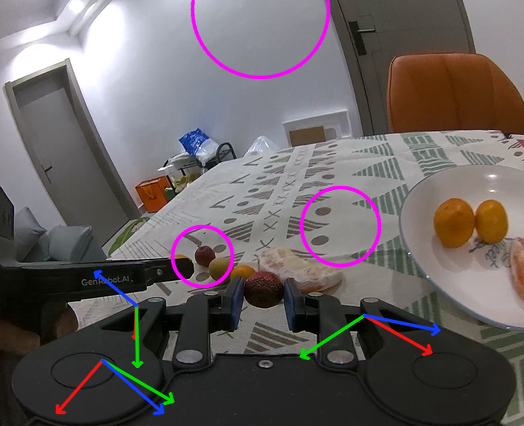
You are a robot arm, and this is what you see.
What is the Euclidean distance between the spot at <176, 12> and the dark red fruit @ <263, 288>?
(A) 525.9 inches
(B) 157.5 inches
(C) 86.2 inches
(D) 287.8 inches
C
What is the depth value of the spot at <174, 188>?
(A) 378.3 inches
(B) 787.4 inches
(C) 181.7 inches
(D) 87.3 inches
D
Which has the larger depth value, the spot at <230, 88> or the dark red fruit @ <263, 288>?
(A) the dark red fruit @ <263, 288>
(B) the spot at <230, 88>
B
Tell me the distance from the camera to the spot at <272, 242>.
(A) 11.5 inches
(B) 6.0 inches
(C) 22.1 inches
A
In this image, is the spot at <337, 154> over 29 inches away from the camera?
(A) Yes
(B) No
B
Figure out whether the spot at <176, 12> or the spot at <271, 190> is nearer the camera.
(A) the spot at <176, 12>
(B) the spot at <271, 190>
B
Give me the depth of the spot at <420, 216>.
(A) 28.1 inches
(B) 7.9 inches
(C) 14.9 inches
B
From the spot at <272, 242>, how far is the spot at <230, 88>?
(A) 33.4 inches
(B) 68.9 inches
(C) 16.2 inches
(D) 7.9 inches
B
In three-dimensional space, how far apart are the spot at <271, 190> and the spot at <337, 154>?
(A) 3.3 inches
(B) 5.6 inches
B
